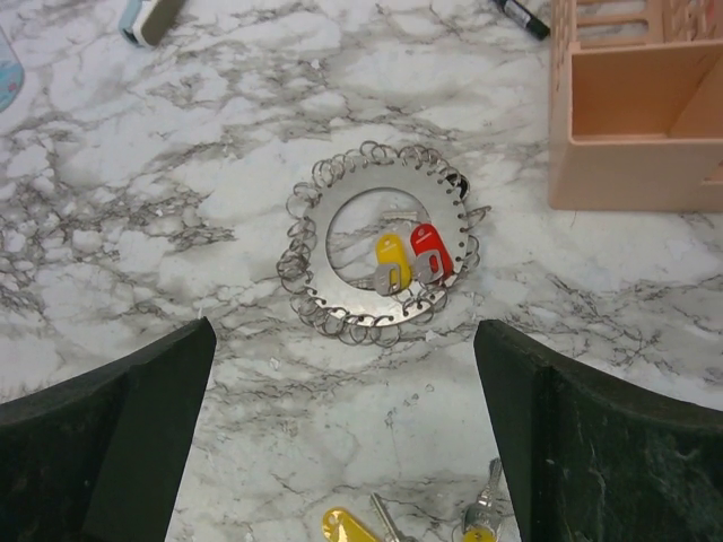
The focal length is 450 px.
The estimated distance from the red-tagged key near x=433, y=265 to the yellow tag near x=340, y=525 is 19 centimetres.
The true width of the yellow-tagged key near x=392, y=277 is 2 centimetres.
Edge to edge, the red-tagged key near x=433, y=265 spans 2 centimetres.
Lengthwise, the yellow-tagged key near x=392, y=277 comes in at around 5 centimetres.
